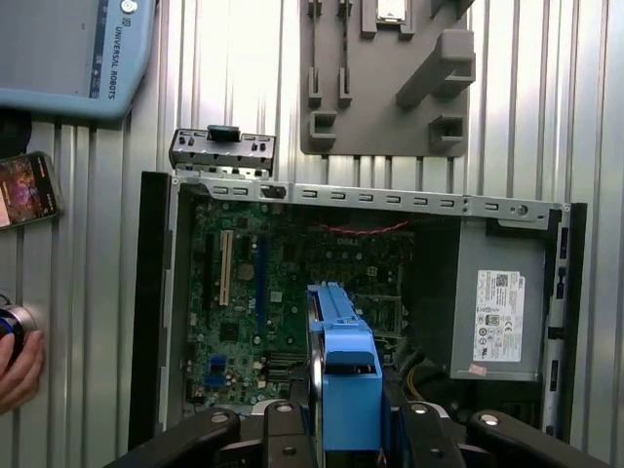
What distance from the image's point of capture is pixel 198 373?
45.1 centimetres

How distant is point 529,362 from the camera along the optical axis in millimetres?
330

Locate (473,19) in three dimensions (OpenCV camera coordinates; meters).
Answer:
(0.205, -0.279, 0.484)

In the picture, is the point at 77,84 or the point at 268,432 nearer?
the point at 268,432

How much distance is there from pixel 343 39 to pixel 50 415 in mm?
576

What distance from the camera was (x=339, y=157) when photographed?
475 millimetres

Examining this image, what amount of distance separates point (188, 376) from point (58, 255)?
8.36 inches

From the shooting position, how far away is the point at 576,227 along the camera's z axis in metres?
0.32

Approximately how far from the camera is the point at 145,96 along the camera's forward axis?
0.46 metres

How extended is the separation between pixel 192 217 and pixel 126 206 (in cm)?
8.9

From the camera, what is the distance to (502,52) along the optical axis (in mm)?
487

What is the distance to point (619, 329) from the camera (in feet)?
1.65

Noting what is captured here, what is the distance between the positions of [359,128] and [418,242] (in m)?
0.16

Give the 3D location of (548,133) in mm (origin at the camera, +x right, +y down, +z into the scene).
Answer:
(305, -136, 492)

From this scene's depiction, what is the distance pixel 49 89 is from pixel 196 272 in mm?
259

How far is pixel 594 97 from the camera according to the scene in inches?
19.49

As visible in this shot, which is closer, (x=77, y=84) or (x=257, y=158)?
(x=257, y=158)

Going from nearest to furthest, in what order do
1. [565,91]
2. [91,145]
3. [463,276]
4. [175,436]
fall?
[175,436], [463,276], [91,145], [565,91]

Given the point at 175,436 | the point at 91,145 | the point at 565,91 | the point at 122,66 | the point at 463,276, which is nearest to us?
the point at 175,436

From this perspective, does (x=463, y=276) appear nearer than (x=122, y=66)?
Yes

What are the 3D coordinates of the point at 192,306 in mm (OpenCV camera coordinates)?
(-139, 79, 449)

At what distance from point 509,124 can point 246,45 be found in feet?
1.13

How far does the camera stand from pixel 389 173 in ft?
1.58
